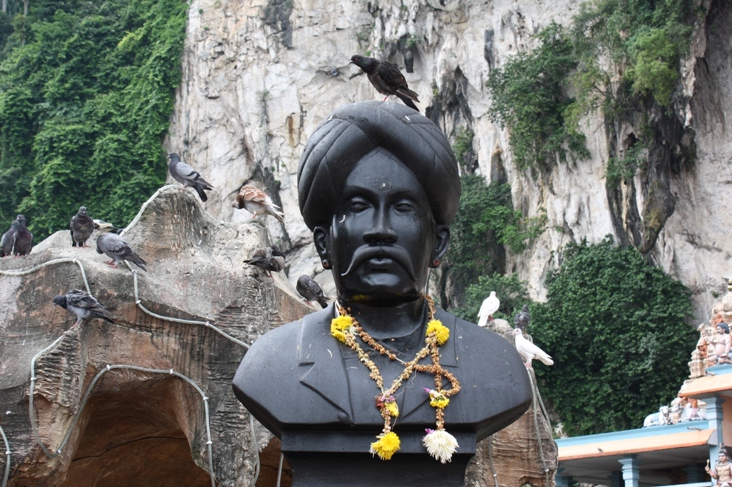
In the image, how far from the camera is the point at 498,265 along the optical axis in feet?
83.9

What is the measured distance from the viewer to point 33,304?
21.5ft

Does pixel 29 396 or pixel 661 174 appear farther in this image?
pixel 661 174

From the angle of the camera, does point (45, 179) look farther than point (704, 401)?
Yes

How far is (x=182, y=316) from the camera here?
645 cm

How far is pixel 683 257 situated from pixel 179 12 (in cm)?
1847

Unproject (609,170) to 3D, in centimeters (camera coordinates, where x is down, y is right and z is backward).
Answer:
(-164, 548, -2184)

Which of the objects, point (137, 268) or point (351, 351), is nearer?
point (351, 351)

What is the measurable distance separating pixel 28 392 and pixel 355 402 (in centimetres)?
345

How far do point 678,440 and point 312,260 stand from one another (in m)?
15.0

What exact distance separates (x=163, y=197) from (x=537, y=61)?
1819cm

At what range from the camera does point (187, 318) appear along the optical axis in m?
6.45

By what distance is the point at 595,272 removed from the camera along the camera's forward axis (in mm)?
21334

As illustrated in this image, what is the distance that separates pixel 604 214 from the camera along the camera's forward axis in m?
22.4

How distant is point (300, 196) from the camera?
12.0ft

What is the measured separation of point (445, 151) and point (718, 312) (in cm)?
1415

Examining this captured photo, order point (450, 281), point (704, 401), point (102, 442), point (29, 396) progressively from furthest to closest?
1. point (450, 281)
2. point (704, 401)
3. point (102, 442)
4. point (29, 396)

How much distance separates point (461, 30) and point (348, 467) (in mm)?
24715

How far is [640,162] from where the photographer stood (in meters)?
21.1

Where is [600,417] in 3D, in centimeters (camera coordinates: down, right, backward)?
(357, 480, -1985)

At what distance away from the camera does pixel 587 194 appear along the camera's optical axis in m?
22.9

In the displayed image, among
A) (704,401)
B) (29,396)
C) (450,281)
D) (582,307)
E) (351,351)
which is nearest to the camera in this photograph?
(351,351)

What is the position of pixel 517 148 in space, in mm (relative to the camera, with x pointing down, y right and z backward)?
(-2364, 3757, -24133)
